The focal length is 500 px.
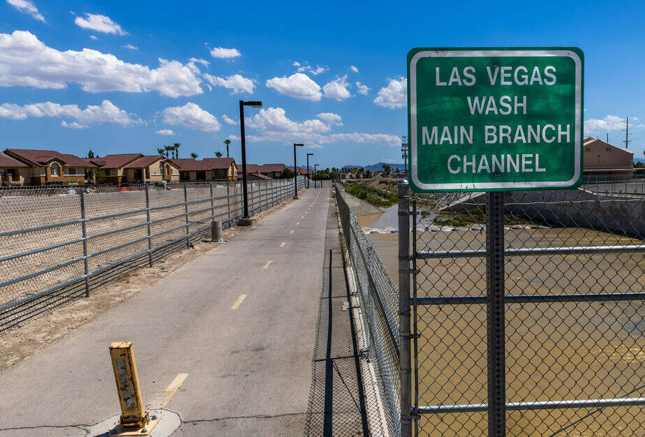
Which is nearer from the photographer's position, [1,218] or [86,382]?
[86,382]

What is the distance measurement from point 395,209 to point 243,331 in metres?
43.9

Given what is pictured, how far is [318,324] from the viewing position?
28.5 ft

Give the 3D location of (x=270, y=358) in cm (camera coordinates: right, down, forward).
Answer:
(-75, 201, 714)

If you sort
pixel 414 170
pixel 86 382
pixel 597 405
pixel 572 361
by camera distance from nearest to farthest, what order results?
pixel 414 170 → pixel 597 405 → pixel 86 382 → pixel 572 361

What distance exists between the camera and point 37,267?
50.6 feet

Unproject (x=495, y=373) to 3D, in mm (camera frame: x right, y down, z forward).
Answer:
(1004, 904, 2901)

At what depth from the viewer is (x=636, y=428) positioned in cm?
600

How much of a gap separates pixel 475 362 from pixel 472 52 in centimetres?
616

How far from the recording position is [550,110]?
282cm

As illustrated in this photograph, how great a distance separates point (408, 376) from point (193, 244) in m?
16.5

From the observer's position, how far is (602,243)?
22166 mm

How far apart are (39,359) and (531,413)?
22.5 feet

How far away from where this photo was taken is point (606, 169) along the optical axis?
230 ft

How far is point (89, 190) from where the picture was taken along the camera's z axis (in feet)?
145

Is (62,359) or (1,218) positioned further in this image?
(1,218)

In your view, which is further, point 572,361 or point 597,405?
point 572,361

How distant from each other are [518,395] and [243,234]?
54.3 ft

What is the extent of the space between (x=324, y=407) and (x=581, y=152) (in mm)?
3988

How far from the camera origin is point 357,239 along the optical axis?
7719mm

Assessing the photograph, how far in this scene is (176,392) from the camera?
6049mm

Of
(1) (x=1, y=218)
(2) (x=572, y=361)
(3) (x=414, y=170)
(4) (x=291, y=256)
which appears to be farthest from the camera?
(1) (x=1, y=218)

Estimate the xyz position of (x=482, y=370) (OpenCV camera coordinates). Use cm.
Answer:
(258, 246, 807)
